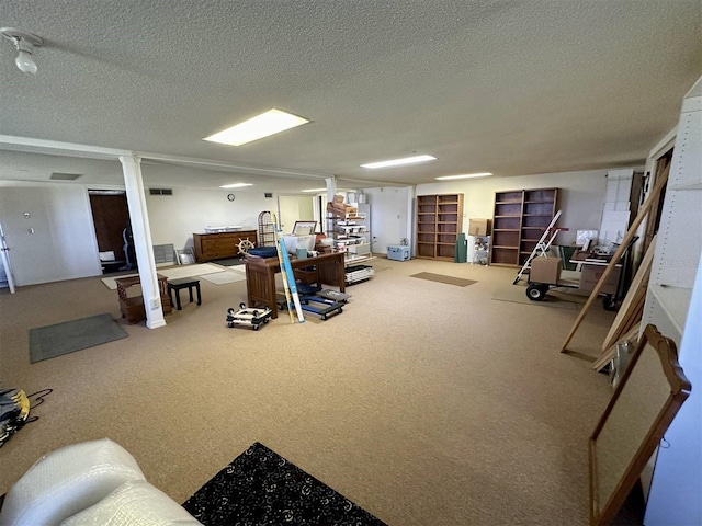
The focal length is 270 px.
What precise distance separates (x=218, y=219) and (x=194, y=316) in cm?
624

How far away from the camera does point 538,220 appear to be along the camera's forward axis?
6.91m

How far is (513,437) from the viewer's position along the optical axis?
1.90 meters

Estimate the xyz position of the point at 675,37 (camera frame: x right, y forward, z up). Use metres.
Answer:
(1.59, 1.35, 1.11)

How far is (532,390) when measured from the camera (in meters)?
2.37

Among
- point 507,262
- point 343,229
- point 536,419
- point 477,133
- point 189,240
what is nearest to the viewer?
point 536,419

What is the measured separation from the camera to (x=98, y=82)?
65.8 inches

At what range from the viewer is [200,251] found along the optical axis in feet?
28.6

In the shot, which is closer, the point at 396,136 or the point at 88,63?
the point at 88,63

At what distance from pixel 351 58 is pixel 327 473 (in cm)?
239

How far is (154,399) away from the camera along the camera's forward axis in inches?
92.9

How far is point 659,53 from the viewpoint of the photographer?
4.88ft

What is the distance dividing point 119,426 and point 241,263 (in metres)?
6.81

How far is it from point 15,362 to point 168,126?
311 centimetres

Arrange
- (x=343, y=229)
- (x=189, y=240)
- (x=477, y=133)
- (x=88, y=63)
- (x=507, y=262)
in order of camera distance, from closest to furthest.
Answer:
(x=88, y=63) < (x=477, y=133) < (x=343, y=229) < (x=507, y=262) < (x=189, y=240)

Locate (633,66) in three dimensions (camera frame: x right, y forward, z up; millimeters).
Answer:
(1658, 1611, 1156)

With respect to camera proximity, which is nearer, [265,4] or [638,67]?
[265,4]

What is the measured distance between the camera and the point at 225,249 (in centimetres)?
915

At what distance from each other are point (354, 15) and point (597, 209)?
7.42 m

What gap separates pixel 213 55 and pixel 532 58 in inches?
66.9

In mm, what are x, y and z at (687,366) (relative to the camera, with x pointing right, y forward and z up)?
(1457, 1189, -449)

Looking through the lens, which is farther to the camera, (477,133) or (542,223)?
(542,223)

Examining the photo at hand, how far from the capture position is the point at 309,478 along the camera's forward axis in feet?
5.41
